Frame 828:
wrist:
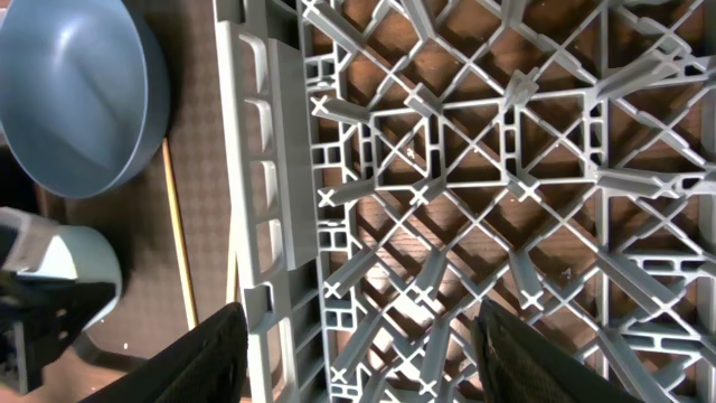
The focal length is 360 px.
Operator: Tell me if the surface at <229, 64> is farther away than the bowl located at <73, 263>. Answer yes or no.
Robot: No
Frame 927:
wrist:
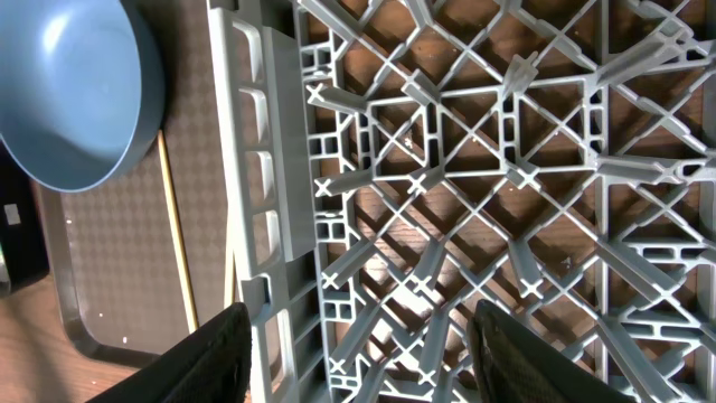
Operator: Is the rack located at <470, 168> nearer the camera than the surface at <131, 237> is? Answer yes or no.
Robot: Yes
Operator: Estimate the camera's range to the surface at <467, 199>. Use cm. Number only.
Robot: 25.6
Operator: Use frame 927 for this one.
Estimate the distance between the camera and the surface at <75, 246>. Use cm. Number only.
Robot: 41.3
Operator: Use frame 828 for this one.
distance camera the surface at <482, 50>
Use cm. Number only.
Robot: 24.1
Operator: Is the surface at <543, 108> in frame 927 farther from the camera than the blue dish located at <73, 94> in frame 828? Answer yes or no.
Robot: No
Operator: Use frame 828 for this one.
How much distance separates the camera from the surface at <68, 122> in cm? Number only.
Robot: 38.3
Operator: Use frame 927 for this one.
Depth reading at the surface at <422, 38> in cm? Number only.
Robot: 25.6
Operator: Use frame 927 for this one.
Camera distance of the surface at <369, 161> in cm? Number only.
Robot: 27.7
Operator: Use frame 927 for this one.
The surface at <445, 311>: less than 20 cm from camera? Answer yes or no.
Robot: No
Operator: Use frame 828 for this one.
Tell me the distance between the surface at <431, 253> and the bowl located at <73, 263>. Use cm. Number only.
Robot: 32.6
